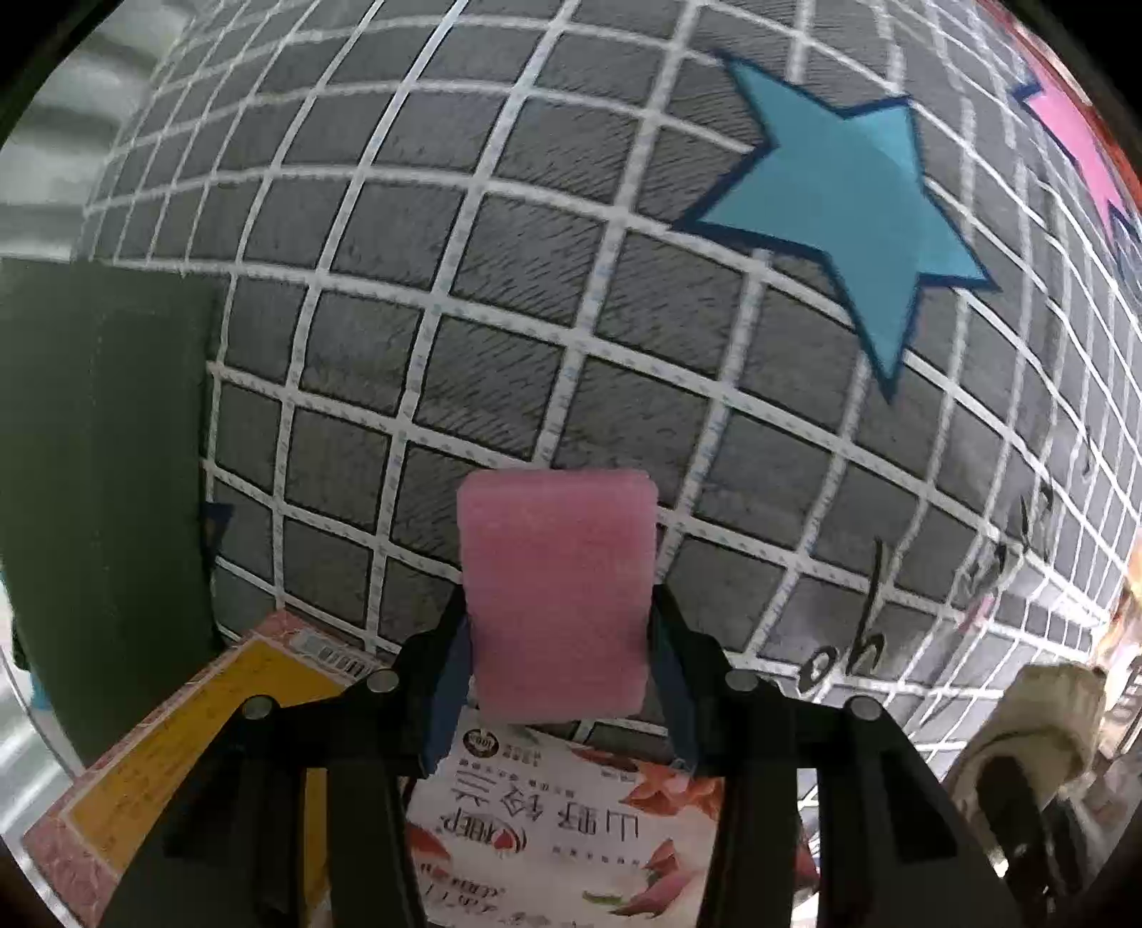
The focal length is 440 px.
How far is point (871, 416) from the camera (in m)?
0.144
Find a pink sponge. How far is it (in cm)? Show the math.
Position in the image: (557, 593)
Edge pixels: (465, 596), (651, 596)
Apparent span = 651 - 465 = 186 px
Real span ≈ 4.5 cm
Distance = focal length * real span / apparent span = 440 * 4.5 / 186 = 10.6 cm
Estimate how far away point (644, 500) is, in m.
0.100
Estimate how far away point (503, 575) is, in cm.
9.9
